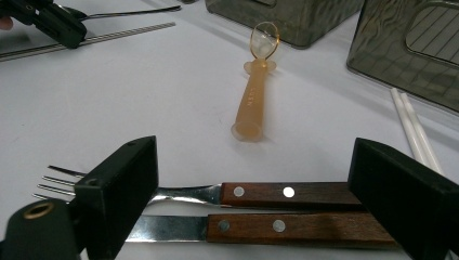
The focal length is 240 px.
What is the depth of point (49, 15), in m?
0.243
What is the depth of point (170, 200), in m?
0.138
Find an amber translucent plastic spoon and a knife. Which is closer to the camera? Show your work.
Amber translucent plastic spoon: pixel (247, 127), depth ≈ 15.5 cm
Knife: pixel (329, 230), depth ≈ 11.1 cm
Depths: 11.1 < 15.5
Closer: knife
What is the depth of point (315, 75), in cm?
19.6
